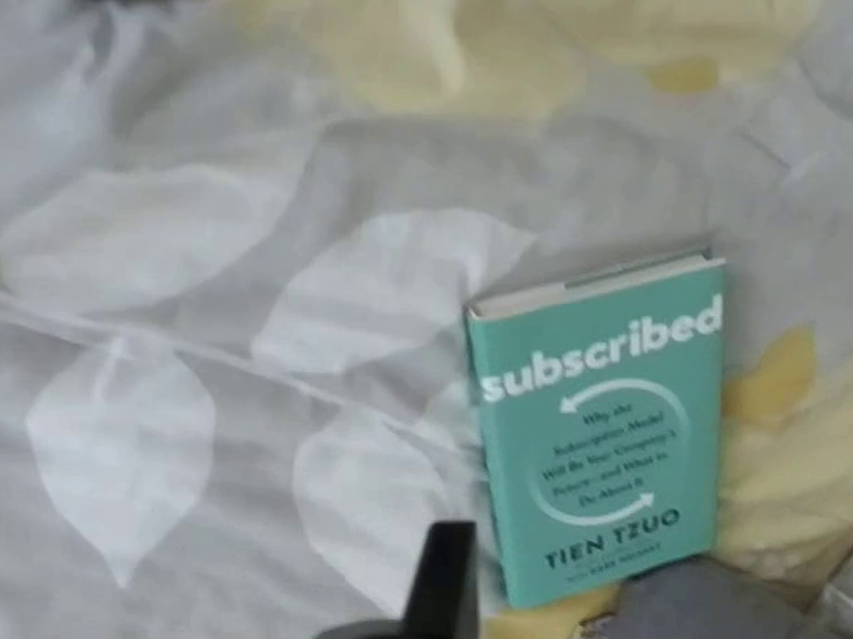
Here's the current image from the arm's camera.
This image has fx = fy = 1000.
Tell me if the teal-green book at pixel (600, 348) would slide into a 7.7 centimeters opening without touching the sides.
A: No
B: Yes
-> A: No
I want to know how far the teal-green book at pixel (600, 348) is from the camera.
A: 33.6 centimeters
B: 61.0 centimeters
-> B: 61.0 centimeters
